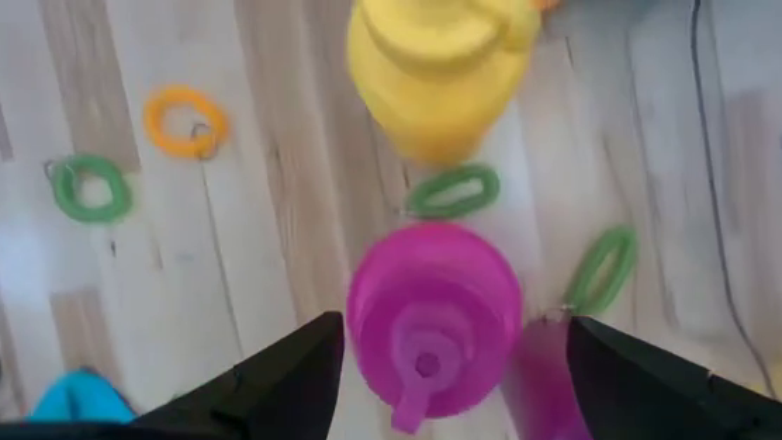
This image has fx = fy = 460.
Along the approach axis, how far is the yellow bottle ahead of the jaws?

1.9 inches

Should the arm shift up or down, in the image from its camera, to be aimed at the yellow bottle?

up

